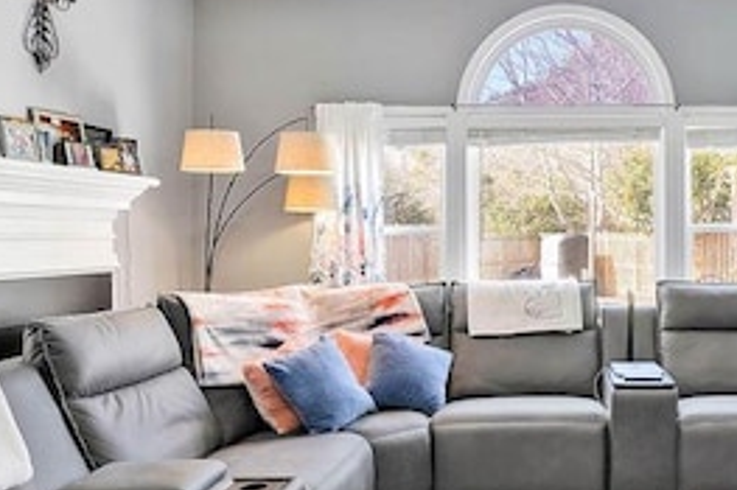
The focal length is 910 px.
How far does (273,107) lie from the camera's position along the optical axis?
5.17 metres

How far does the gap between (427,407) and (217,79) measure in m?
2.30

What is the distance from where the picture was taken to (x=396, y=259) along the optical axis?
5112mm

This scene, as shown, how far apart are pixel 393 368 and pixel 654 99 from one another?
2.08m

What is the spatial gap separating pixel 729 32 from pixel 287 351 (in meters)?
2.91

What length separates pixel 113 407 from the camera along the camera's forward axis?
303cm

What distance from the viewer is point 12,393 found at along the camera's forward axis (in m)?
2.64

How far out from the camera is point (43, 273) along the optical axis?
3.55 meters

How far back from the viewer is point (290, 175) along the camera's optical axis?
16.0ft

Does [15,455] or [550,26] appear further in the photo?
[550,26]

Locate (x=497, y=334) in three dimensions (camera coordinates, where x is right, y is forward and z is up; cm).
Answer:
(63, 433, -43)

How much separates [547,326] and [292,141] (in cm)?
157

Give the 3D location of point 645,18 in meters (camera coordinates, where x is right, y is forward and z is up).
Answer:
(1.52, 4.75, 1.24)

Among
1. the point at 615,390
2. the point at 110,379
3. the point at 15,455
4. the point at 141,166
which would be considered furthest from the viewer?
the point at 141,166

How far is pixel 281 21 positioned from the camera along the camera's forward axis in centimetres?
514

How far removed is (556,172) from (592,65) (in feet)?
2.05

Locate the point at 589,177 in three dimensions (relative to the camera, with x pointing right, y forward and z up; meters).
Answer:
(1.23, 4.85, 0.37)

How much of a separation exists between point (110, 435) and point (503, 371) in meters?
1.94

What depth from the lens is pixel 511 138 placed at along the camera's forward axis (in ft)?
16.1

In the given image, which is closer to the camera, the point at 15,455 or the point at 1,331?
the point at 15,455

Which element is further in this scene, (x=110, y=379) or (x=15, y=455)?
(x=110, y=379)

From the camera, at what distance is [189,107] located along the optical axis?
205 inches

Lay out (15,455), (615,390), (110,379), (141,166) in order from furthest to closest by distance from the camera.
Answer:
1. (141,166)
2. (615,390)
3. (110,379)
4. (15,455)
